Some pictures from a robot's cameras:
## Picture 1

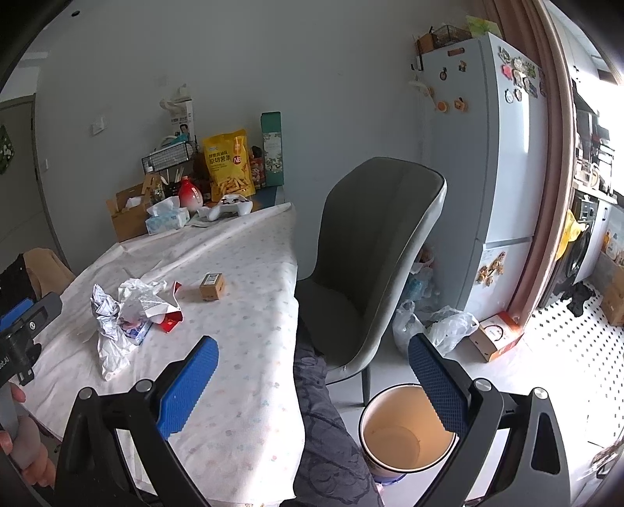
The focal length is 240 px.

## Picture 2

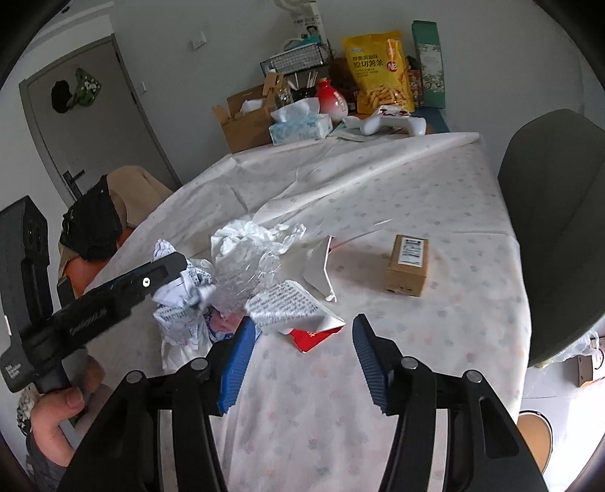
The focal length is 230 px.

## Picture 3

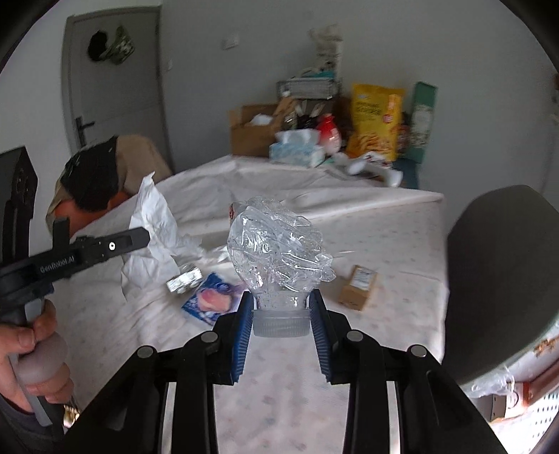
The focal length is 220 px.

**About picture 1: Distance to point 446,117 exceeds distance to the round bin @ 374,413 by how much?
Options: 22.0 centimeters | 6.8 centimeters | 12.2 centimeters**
22.0 centimeters

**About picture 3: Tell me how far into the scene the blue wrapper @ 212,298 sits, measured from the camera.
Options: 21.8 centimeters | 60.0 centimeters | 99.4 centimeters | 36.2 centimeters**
21.8 centimeters

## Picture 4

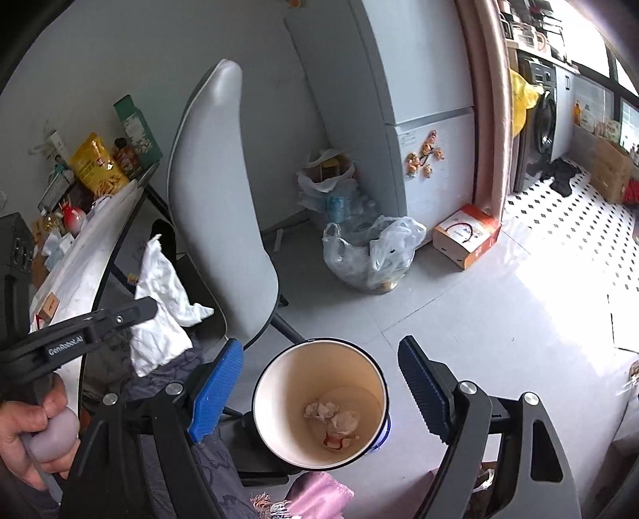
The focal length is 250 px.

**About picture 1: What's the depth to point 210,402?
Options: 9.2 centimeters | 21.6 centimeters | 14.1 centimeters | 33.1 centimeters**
21.6 centimeters

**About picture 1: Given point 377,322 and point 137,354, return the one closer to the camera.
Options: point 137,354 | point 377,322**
point 137,354

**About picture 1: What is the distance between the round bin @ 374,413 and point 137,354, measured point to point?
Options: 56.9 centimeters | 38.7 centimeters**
56.9 centimeters

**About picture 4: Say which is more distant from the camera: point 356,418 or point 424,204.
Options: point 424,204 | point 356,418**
point 424,204

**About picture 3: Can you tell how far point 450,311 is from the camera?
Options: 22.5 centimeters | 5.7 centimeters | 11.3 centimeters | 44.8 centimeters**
44.8 centimeters

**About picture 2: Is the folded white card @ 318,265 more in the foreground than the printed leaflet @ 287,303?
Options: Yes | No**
No

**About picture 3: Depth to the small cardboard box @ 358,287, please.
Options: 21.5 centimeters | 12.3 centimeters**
21.5 centimeters

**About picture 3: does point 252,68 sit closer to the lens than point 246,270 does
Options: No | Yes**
No

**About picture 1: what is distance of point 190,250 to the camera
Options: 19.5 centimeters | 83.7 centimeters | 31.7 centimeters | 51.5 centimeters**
51.5 centimeters

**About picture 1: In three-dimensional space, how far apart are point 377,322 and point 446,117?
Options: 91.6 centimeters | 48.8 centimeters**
91.6 centimeters

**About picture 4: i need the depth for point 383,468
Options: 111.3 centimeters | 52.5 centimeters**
52.5 centimeters

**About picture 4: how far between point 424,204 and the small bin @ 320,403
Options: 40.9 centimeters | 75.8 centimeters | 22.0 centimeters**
75.8 centimeters

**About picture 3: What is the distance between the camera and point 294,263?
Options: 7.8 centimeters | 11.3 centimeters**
11.3 centimeters

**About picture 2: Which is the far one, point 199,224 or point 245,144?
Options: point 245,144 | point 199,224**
point 245,144

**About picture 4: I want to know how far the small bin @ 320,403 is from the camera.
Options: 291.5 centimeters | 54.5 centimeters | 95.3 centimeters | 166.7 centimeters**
54.5 centimeters

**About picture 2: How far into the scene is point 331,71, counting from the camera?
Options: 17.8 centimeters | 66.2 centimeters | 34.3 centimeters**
66.2 centimeters

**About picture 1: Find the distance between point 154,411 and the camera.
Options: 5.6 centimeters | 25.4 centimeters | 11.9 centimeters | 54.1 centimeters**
5.6 centimeters

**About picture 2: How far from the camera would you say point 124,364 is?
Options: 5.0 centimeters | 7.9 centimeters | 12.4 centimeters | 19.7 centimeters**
19.7 centimeters

